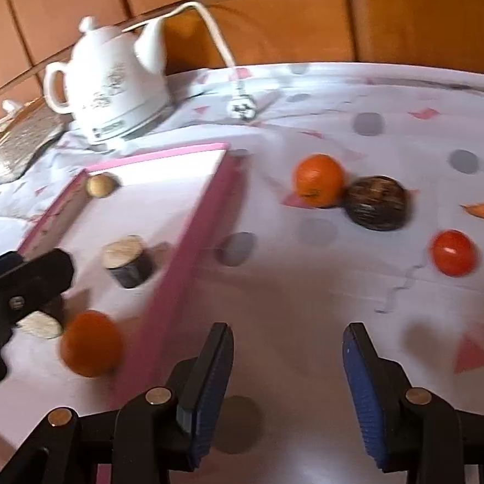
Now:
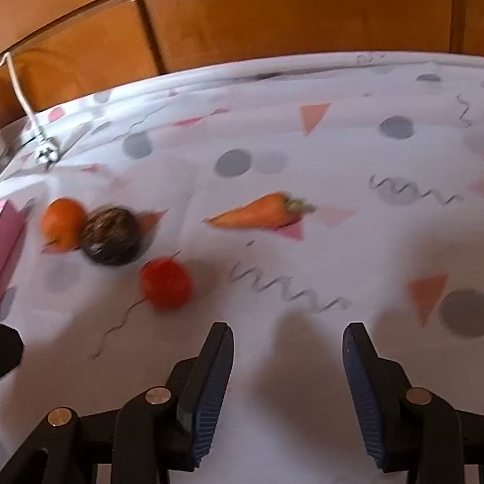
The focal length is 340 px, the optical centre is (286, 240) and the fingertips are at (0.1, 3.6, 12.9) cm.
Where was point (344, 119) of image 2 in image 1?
out of view
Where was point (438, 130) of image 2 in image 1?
out of view
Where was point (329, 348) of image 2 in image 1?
out of view
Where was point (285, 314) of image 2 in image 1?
out of view
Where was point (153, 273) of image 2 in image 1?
[451, 242]
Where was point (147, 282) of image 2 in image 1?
[449, 248]
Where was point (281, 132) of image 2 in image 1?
out of view
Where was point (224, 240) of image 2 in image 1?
[480, 226]
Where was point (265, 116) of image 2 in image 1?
out of view
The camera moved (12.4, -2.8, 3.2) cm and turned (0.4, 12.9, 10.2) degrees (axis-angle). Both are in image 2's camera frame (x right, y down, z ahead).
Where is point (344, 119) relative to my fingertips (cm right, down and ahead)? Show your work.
Same point in image 1: out of view, so can't triangulate
Estimated depth: about 26.4 cm
Right of the camera: about 4.8 cm
Down from the camera: about -10.0 cm
Offset = (right, down, depth) - fingertips = (4.8, -10.0, 26.4) - (0.1, 3.6, 12.9) = (4.7, -13.6, 13.5) cm
Would closing now pinch that exact spot? no
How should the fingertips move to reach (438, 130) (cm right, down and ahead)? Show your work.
Same point in image 1: out of view, so can't triangulate
Estimated depth: about 25.8 cm
Right of the camera: about 12.9 cm
Down from the camera: about -9.4 cm
Offset = (right, down, depth) - fingertips = (12.9, -9.4, 25.8) - (0.1, 3.6, 12.9) = (12.8, -13.0, 12.9) cm
Would closing now pinch that exact spot? no
